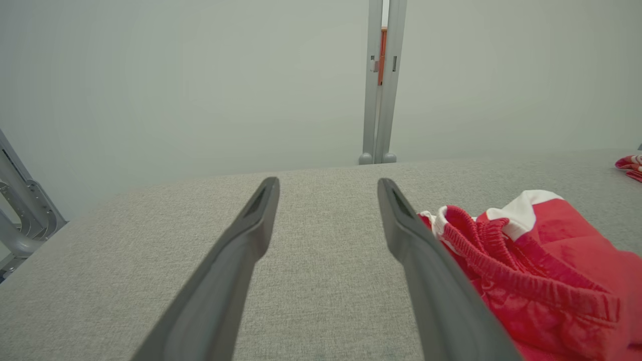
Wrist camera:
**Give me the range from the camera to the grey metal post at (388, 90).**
Depth: 24.7 in.

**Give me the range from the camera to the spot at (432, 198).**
Depth: 12.2 in.

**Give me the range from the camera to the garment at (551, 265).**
Depth: 6.4 in.

